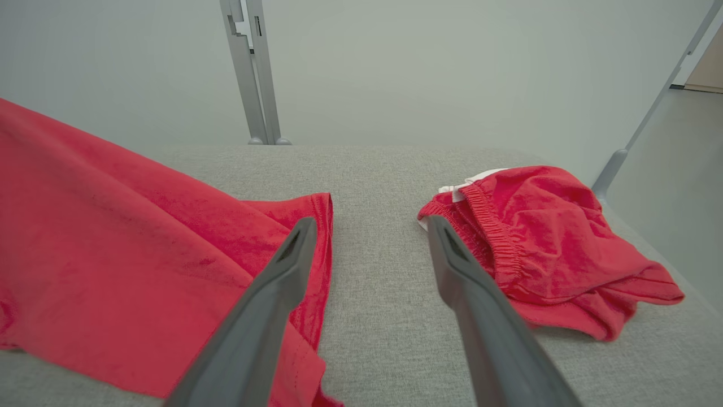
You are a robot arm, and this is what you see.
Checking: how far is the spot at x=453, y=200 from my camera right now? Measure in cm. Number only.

25.7

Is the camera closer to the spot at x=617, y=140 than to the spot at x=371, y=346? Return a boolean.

False

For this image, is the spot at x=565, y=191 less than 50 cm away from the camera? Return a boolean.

True

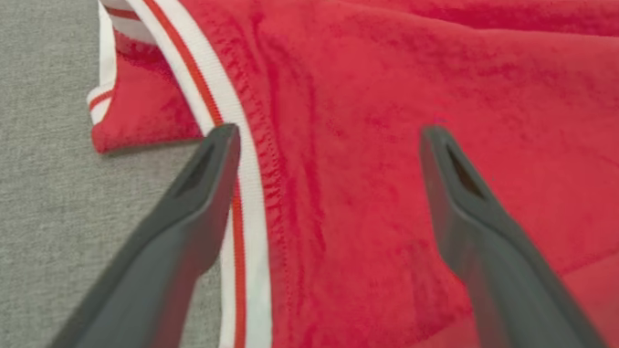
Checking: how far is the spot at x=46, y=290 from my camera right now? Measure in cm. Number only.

14.6

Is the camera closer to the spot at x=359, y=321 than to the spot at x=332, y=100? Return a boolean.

True

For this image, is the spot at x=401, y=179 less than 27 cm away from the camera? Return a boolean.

True

